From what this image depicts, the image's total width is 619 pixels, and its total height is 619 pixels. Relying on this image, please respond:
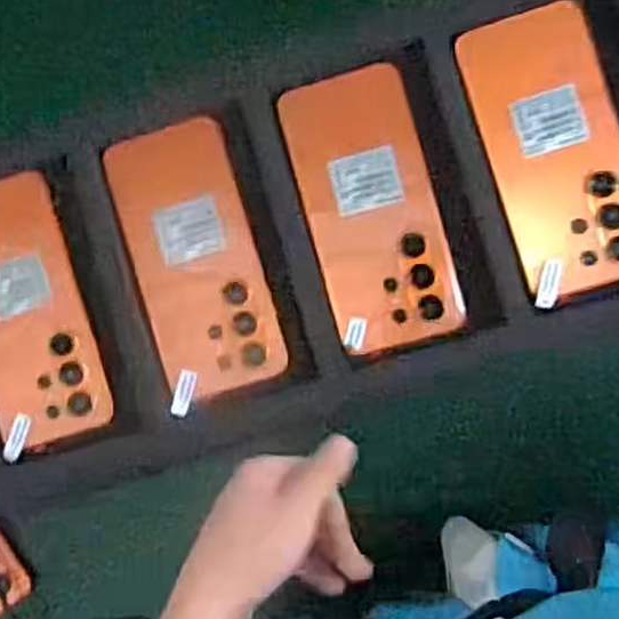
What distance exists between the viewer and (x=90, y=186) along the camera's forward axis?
1.777ft

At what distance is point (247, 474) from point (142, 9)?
0.28m

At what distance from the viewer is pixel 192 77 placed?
526 mm

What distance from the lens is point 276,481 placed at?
0.49 metres

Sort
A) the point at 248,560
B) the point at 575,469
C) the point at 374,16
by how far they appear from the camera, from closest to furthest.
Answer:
1. the point at 248,560
2. the point at 374,16
3. the point at 575,469

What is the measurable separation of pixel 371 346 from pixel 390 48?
18.1 cm

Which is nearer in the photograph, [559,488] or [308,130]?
[308,130]

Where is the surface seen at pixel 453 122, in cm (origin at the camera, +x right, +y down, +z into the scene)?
(8.7, -11.3, 51.6)

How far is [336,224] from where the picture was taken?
0.53 meters

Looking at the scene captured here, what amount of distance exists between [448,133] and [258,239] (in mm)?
133

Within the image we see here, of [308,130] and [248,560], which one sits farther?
[308,130]

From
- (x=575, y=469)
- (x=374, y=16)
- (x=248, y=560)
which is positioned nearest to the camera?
(x=248, y=560)

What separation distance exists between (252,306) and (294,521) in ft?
0.44

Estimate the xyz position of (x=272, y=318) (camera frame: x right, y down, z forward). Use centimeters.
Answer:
(-2.3, 0.5, 53.6)

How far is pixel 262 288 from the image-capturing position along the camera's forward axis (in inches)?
21.06

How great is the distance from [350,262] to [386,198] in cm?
4.5

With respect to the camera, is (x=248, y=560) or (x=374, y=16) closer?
(x=248, y=560)

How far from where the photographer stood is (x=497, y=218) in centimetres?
51.8

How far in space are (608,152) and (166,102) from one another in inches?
10.65

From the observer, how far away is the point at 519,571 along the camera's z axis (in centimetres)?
49.2

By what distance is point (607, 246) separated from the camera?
511 millimetres

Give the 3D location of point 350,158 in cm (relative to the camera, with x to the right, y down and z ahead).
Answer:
(2.5, -9.3, 52.5)

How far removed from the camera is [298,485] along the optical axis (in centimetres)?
48.6
